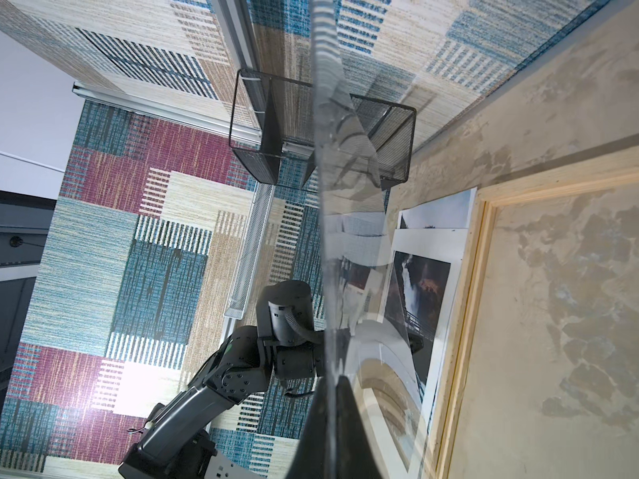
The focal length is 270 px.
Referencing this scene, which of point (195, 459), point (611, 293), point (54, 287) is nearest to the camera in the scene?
point (611, 293)

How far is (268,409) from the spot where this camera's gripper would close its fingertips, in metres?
0.89

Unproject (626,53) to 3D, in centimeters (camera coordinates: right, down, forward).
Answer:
(25.8, -14.6, 21.1)

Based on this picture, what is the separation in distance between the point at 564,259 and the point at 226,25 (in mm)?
446

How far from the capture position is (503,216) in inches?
12.55

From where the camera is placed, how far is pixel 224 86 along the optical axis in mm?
611

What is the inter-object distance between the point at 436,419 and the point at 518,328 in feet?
0.58

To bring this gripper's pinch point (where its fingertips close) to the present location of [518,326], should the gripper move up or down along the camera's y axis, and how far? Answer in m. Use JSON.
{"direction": "down", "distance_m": 0.034}

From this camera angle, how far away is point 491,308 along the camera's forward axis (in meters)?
0.31

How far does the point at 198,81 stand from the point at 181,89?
86 millimetres

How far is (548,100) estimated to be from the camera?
0.921 feet

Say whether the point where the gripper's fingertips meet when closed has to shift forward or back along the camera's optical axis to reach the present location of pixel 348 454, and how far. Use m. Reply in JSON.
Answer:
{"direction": "back", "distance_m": 0.034}

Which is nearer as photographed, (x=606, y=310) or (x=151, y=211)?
(x=606, y=310)

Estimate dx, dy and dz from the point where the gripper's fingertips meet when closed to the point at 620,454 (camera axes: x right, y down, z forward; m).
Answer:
(0.196, 0.084, 0.075)

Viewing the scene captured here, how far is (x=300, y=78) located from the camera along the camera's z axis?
1.731ft

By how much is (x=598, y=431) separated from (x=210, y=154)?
927 mm

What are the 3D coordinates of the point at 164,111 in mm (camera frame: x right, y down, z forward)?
(-452, -352, 809)

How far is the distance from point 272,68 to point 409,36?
10.39 inches

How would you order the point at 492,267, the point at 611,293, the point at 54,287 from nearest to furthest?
the point at 611,293 < the point at 492,267 < the point at 54,287

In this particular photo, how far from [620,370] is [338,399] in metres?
0.23

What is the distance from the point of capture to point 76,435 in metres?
0.80

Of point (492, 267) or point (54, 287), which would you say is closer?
point (492, 267)

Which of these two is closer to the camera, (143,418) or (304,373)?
(304,373)

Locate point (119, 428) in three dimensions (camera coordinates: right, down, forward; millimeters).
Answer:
(-577, 513, 811)

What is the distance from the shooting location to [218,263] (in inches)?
33.10

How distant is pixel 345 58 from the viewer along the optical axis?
44.7 centimetres

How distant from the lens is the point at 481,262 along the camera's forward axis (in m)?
0.33
